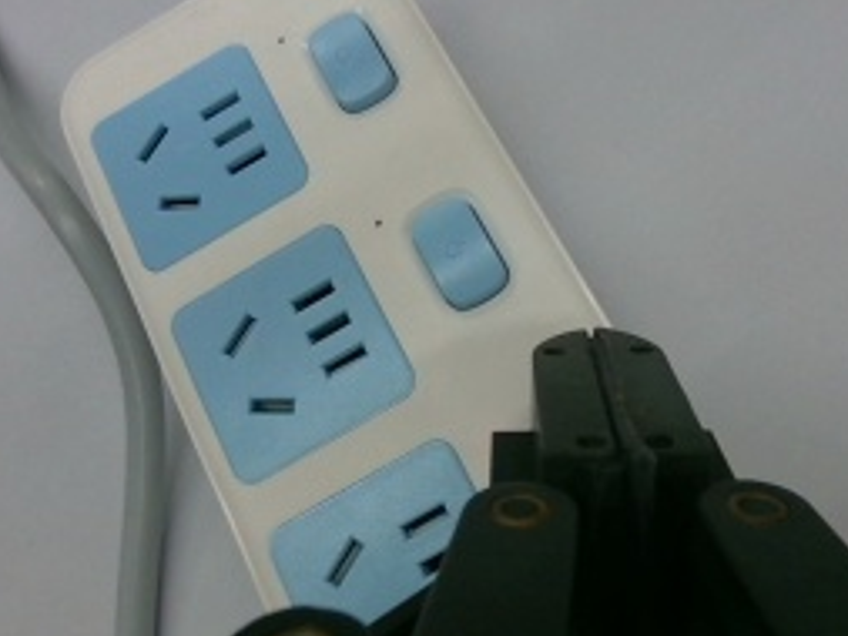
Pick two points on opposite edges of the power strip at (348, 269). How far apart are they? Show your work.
Real size ≈ 6.9 cm
Edge pixels: (169, 377), (514, 170)
Size in the image = √((514 − 169)² + (377 − 170)²) = 402 px
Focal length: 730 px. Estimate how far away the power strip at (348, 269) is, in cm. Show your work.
Distance from the camera = focal length × real size ÷ size in the image = 730 × 6.9 ÷ 402 = 12.5 cm
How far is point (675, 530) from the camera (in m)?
0.08
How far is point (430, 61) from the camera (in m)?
0.13
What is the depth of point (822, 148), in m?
0.15
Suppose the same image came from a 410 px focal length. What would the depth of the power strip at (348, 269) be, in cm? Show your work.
Distance from the camera = focal length × real size ÷ size in the image = 410 × 6.9 ÷ 402 = 7.0 cm
